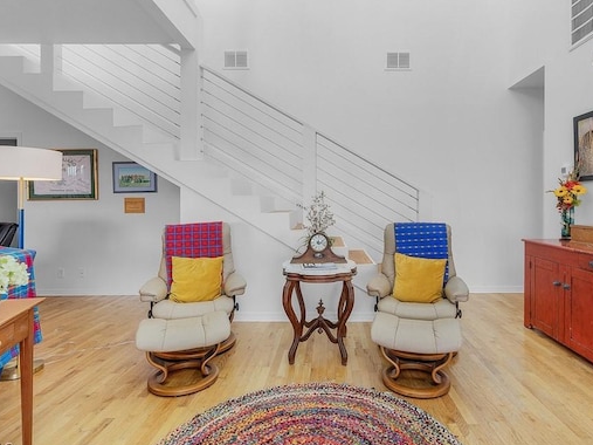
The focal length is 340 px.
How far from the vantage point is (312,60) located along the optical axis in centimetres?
436

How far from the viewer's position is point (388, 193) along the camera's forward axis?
435cm

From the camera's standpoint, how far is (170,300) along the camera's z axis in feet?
9.14

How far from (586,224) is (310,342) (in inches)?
111

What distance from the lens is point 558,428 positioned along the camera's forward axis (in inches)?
71.6

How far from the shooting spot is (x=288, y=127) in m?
4.37

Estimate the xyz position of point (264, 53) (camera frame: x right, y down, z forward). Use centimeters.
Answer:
(-40, -217, 437)

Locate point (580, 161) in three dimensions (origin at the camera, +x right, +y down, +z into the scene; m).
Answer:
(2.71, -0.59, 3.18)

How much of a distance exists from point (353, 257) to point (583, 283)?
6.15 ft

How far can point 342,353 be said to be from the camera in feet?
8.55

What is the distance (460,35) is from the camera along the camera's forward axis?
4.24m

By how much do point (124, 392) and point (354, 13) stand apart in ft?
15.2

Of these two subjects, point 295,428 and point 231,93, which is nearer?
point 295,428

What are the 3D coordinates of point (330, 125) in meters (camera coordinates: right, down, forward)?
(0.44, -1.26, 4.41)

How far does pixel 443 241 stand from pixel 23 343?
292cm

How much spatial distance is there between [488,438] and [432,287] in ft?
3.66

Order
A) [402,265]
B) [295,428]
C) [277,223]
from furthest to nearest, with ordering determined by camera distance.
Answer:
[277,223] > [402,265] > [295,428]

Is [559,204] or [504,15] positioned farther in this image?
[504,15]

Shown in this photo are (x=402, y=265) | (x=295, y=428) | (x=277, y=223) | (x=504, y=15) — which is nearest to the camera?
(x=295, y=428)

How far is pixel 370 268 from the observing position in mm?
3279

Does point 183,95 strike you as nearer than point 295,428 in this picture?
No

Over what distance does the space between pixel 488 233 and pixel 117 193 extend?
4.80 meters

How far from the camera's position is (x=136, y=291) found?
4512 millimetres
